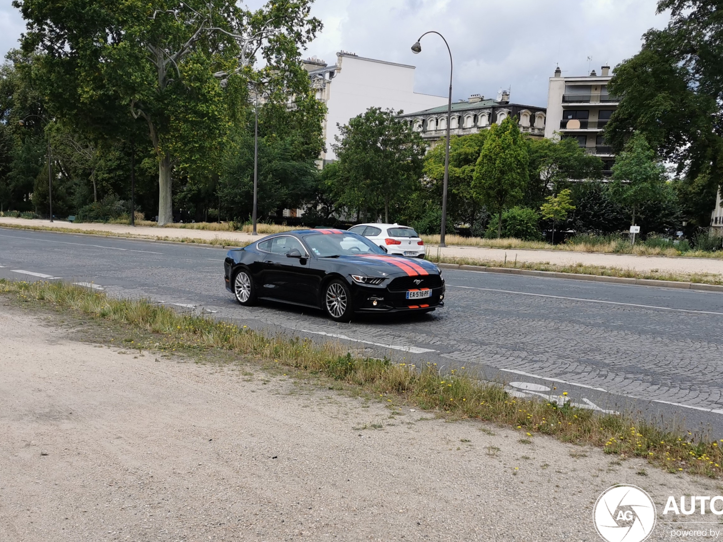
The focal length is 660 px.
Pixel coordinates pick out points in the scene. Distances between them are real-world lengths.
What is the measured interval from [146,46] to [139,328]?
3867 cm

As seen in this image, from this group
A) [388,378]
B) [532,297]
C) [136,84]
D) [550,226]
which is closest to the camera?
[388,378]

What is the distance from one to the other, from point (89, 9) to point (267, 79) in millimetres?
11186

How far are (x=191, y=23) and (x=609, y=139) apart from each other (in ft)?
91.5

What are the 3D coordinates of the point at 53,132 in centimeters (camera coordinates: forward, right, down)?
(4875, -2261, -1017)

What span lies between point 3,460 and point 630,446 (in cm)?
401

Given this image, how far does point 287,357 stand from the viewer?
23.1 ft

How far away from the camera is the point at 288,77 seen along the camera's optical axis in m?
42.4

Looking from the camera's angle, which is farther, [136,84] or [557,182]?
[557,182]

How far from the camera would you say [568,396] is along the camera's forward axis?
613 cm

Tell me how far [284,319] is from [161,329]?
2496mm

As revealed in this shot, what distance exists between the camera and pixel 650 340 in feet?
30.0

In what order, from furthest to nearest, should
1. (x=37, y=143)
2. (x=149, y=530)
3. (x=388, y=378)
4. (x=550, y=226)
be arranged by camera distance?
(x=37, y=143)
(x=550, y=226)
(x=388, y=378)
(x=149, y=530)

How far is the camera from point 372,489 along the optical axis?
3.74 metres

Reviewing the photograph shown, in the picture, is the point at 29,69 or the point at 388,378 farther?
the point at 29,69

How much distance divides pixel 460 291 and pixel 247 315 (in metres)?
5.51

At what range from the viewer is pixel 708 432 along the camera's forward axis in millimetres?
4926

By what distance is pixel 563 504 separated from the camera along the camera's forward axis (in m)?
3.60

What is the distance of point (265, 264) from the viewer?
11.5 m

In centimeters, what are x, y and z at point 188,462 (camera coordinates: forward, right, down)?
(407, -106, 118)

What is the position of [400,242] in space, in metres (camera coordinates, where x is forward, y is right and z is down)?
(23.58, 1.39, -1.02)

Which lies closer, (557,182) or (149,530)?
(149,530)

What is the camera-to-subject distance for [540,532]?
3287mm
